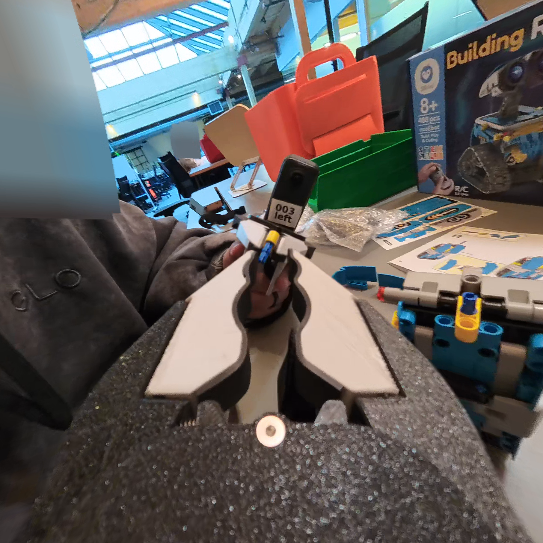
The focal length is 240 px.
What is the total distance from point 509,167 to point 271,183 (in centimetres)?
85.0

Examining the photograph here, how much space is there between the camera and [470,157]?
37.9 cm

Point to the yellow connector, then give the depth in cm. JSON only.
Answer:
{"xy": [272, 237], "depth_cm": 15.9}

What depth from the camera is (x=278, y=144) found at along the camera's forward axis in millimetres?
733

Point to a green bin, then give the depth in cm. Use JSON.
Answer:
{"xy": [360, 173], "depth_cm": 47.5}

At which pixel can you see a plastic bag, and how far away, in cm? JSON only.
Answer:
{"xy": [344, 226], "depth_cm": 38.9}

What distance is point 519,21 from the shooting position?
0.267 m

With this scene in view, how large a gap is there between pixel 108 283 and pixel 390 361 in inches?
13.54

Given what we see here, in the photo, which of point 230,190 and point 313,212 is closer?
point 313,212

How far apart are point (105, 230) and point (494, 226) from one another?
20.95 inches

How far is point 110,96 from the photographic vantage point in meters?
5.005

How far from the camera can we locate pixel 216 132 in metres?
1.129

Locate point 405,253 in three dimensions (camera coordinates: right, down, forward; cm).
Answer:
(19.1, -2.6, 34.4)

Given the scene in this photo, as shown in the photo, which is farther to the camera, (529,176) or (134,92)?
(134,92)

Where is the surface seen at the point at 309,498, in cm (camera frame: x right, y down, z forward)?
(0.7, 4.0, 4.1)

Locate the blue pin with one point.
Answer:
[264, 253]

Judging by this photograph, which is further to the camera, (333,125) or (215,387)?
(333,125)

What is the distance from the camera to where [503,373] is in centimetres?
10.6

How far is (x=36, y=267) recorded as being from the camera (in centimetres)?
25.9

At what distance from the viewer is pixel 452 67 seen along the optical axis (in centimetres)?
34.2

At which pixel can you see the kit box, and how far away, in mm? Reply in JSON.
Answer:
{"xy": [499, 114], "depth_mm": 321}

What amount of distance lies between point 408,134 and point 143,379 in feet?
2.263
